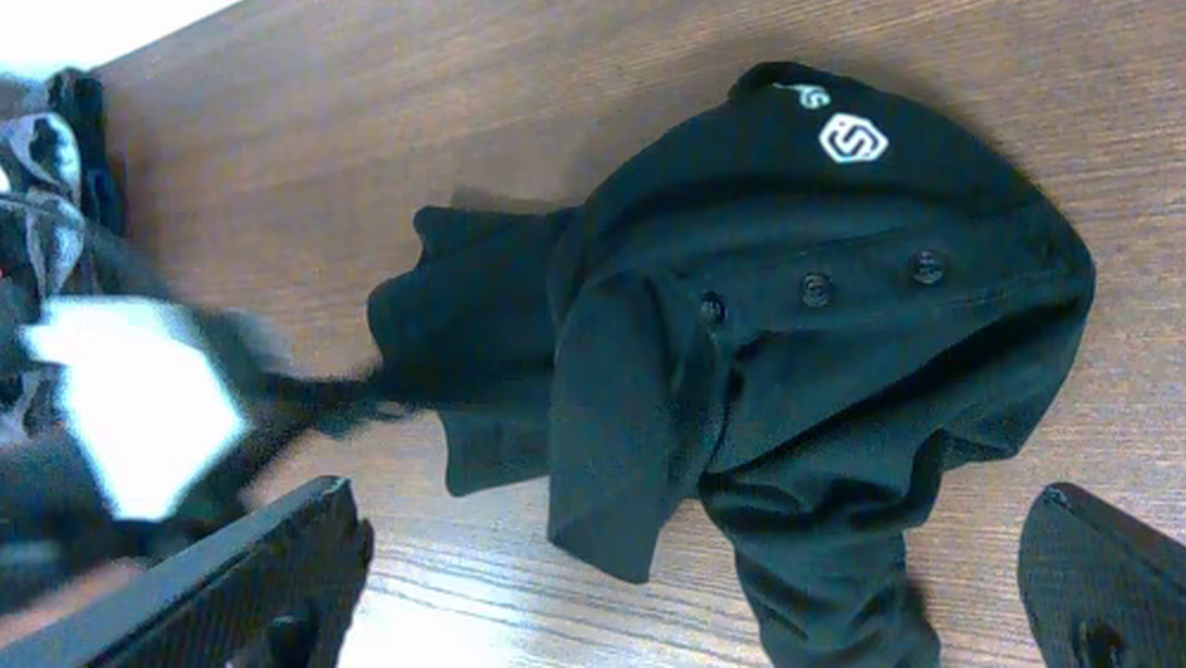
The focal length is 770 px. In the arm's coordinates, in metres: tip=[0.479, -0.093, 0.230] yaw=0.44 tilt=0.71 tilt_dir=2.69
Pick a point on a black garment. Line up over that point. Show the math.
Black garment: pixel (764, 336)
Going straight down, the gripper lands at: (970, 387)
Offset right in the picture: about -0.072 m
Offset up in the picture: about 0.018 m
Picture right, in the arm's axes = (cos(yaw), sin(yaw)) = (cos(0.44), sin(0.44)) = (0.905, 0.426)
Picture up, in the arm's axes = (-sin(yaw), cos(yaw)) = (-0.426, 0.905)
Move = offset right * picture right + offset up * picture up = -0.072 * (0.905, 0.426) + 0.018 * (-0.426, 0.905) = (-0.073, -0.014) m
New position = tip + move = (0.479, -0.093) + (-0.073, -0.014) = (0.406, -0.107) m
Length of the move = sqrt((-0.073)^2 + (-0.014)^2) = 0.074 m
Lined up already (within 0.02 m)? 0.074 >= 0.02, so no
